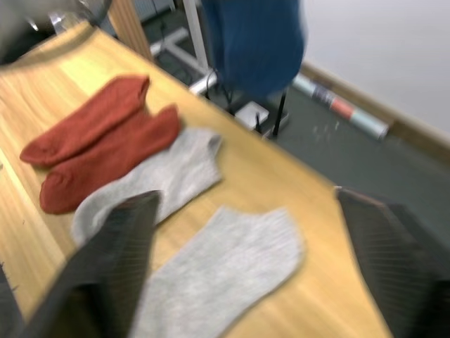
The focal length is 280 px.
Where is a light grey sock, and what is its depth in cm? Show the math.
Pixel: (242, 255)
Endpoints: (183, 248), (244, 311)
Apparent size = √((244 − 183)² + (311 − 248)²) = 88 px
Physical size ≈ 7.7 cm
Depth = focal length × physical size ÷ apparent size = 280 × 7.7 ÷ 88 = 24.5 cm
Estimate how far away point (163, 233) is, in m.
0.273
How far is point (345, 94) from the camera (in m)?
1.132
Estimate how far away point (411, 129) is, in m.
1.006
